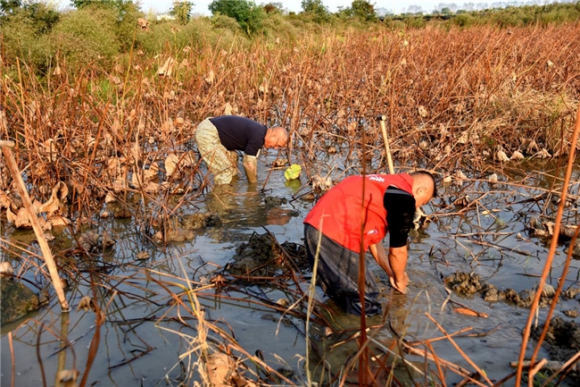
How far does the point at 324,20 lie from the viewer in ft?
85.5

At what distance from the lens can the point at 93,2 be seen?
14625 millimetres

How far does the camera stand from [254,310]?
11.9 feet

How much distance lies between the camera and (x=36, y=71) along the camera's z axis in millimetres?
9820

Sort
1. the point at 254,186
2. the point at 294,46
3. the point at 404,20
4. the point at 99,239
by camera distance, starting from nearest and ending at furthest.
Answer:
the point at 99,239 < the point at 254,186 < the point at 294,46 < the point at 404,20

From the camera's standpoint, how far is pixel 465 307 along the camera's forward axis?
11.8 ft

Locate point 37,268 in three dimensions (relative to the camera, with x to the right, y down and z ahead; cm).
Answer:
(-188, 56, 409)

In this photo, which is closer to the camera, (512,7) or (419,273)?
(419,273)

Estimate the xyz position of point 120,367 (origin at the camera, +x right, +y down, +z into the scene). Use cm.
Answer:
(-90, 93, 294)

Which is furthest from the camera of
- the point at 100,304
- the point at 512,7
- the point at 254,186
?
the point at 512,7

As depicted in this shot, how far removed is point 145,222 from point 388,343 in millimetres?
2564

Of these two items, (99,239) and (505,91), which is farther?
(505,91)

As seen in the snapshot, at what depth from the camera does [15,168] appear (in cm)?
237

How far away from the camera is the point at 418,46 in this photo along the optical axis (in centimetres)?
1045

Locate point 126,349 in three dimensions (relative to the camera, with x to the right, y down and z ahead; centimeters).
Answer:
(-93, 88, 311)

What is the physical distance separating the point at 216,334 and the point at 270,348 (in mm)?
347

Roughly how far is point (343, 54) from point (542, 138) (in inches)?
169

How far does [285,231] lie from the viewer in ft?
17.1

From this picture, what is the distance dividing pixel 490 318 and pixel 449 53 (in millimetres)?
7265

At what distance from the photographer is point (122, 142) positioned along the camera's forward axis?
19.4 feet

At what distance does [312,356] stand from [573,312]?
67.5 inches

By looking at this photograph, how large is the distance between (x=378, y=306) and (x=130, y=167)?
12.7ft
